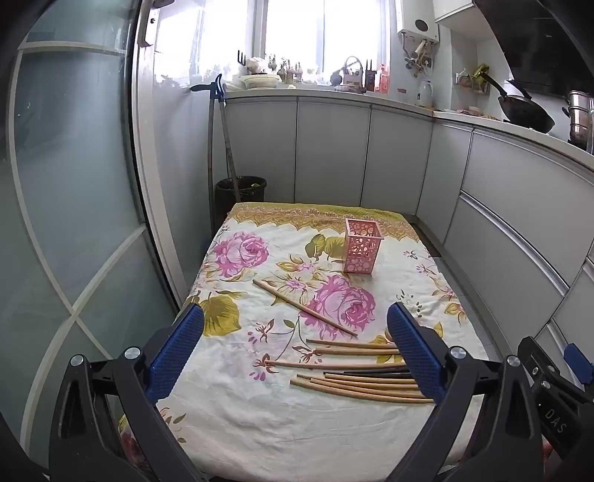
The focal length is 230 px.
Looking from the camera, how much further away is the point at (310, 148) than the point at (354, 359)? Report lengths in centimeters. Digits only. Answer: 88.5
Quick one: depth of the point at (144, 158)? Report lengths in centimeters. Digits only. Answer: 40.8
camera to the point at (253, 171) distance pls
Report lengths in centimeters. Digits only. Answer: 127.4
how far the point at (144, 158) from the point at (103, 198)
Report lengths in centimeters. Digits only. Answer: 14.4
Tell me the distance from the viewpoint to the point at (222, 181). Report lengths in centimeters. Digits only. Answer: 116.8
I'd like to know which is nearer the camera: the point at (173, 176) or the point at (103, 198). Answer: point at (103, 198)
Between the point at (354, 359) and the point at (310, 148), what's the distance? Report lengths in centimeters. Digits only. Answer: 112.8
